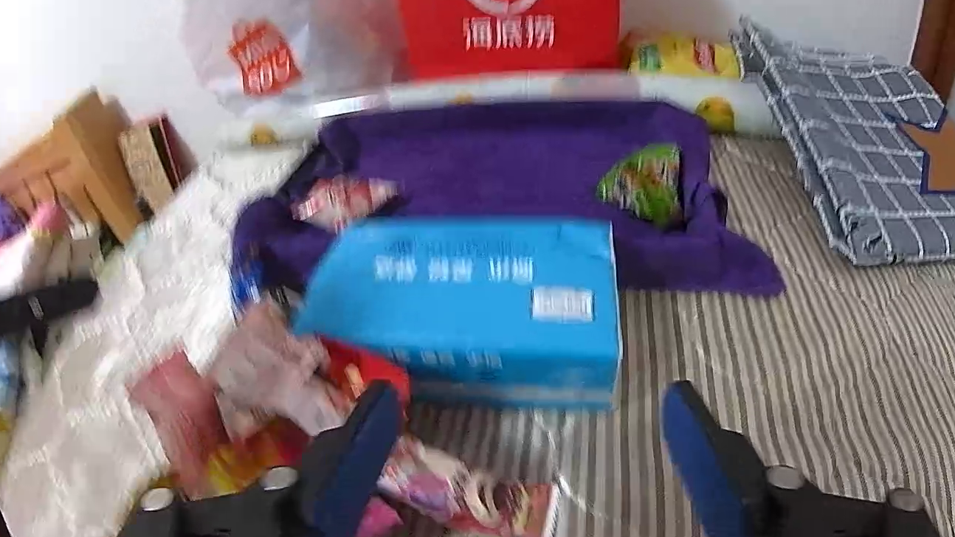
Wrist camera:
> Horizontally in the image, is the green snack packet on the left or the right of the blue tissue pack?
Right
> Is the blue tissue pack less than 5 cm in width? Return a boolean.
False
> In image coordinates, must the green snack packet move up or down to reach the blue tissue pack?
Down
